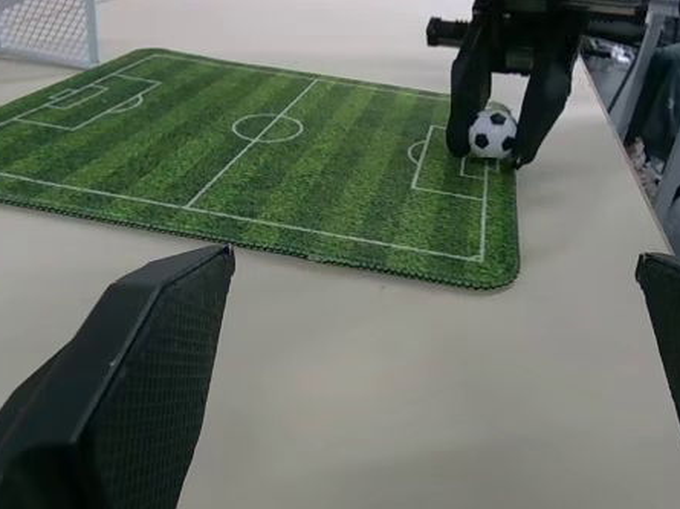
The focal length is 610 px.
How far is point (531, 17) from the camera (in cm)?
27.5
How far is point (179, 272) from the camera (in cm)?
8.2
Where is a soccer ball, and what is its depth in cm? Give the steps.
Position in the image: (494, 127)
Opposite edges: (493, 107), (493, 158)
Apparent span = 158 − 107 = 51 px
Actual span ≈ 2.3 cm
Depth = focal length × actual span / apparent span = 610 × 2.3 / 51 = 27.5 cm
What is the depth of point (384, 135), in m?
0.30
